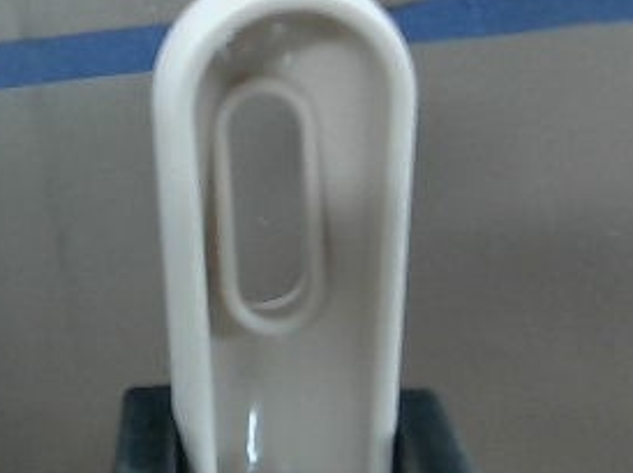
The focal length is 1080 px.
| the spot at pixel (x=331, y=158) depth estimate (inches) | 6 |
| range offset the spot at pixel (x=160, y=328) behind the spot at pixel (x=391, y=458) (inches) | 3 |
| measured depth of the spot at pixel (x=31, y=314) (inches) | 9 |
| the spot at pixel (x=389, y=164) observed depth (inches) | 5 |
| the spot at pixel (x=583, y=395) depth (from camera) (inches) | 10 |
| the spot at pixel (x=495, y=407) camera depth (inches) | 10 |
